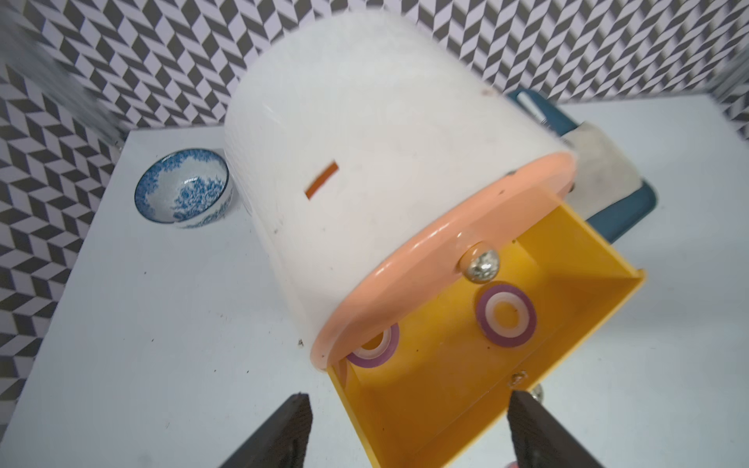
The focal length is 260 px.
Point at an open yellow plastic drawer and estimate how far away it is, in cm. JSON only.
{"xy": [446, 365], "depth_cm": 24.2}
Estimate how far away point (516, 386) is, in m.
0.20
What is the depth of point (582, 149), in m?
0.45
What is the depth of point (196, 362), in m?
0.33
